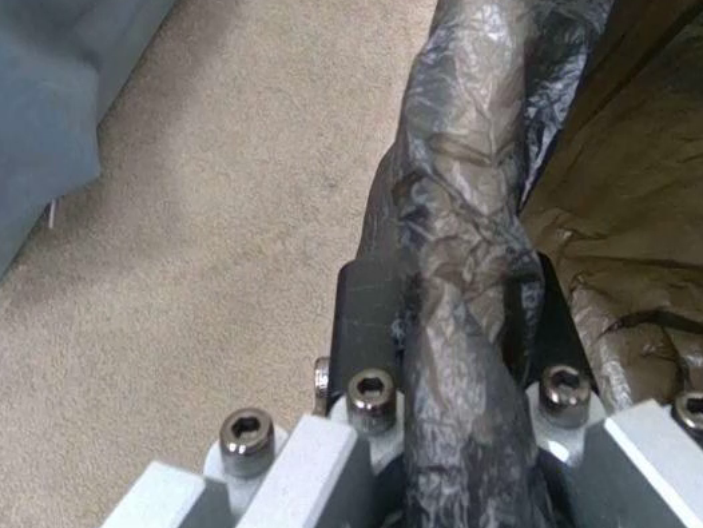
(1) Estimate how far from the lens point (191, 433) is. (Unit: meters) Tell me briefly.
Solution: It's about 0.543 metres away.
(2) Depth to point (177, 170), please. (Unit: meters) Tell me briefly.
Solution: Looks like 0.653 metres.
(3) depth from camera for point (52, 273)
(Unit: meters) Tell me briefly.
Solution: Depth: 0.600 metres.
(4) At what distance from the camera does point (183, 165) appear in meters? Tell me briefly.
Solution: Approximately 0.655 metres.
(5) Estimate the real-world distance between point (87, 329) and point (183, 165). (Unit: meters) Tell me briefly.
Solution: 0.152 metres or so.
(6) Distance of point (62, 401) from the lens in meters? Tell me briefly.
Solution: Somewhere near 0.551 metres.
